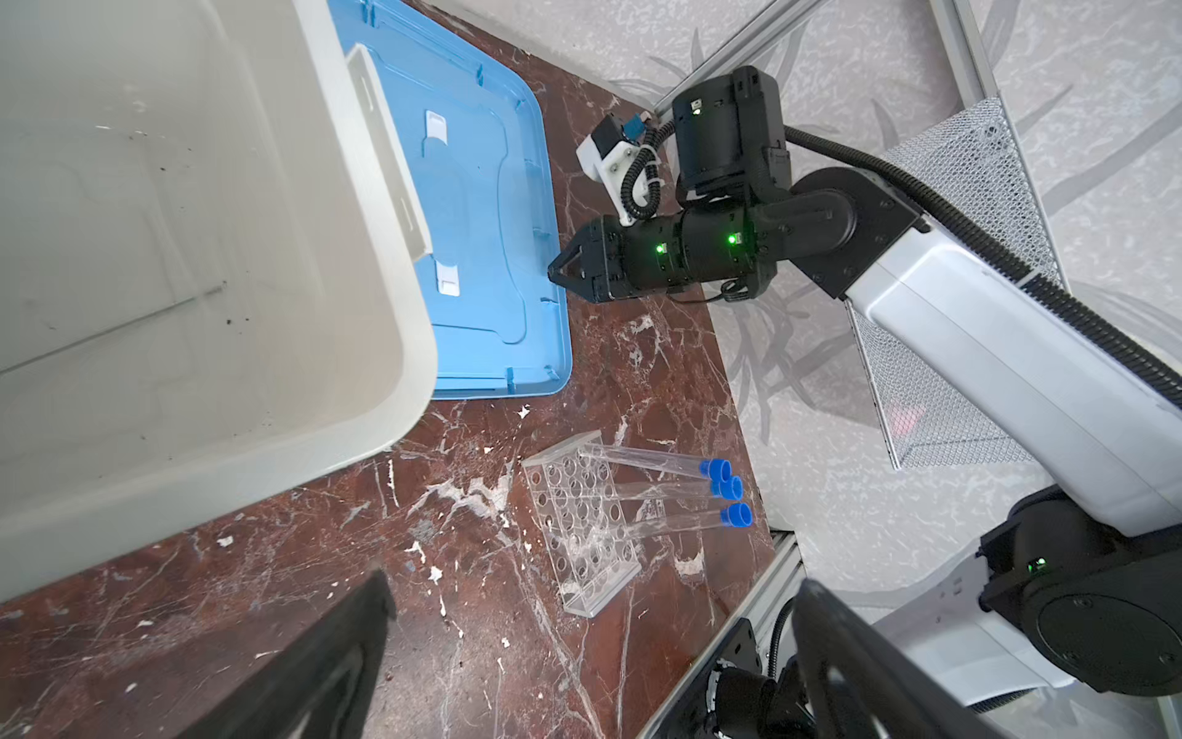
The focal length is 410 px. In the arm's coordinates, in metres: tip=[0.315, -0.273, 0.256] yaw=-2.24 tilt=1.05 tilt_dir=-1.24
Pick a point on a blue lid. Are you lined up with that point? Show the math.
Blue lid: pixel (465, 111)
Spot straight below the gripper: (317, 560)
Gap right in the image: about 0.051 m
Gap up in the image: about 0.382 m
Image right, in the arm's axes = (cos(yaw), sin(yaw)) = (cos(-2.24), sin(-2.24)) = (-0.620, -0.784)
Image up, in the arm's axes = (-sin(yaw), cos(yaw)) = (0.784, -0.620)
Move = gap right * image right + gap up * image up = 0.051 * (-0.620, -0.784) + 0.382 * (0.784, -0.620) = (0.268, -0.277) m
Goal = tip + move = (0.315, -0.273) + (0.268, -0.277) = (0.583, -0.550) m
Distance to move = sqrt(0.268^2 + (-0.277)^2) = 0.385 m
Lined up (within 0.02 m)? 0.385 >= 0.02, so no
